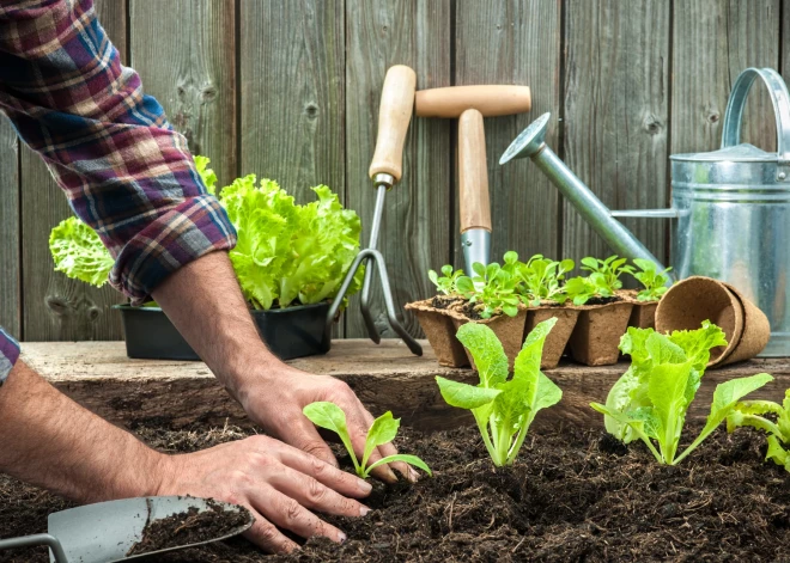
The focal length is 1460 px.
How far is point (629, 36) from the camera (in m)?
1.701
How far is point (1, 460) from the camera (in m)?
1.053
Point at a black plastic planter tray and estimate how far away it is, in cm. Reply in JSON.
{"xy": [271, 329], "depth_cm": 150.9}
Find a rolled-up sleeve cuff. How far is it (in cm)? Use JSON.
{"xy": [171, 245], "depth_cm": 124.7}
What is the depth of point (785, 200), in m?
1.508
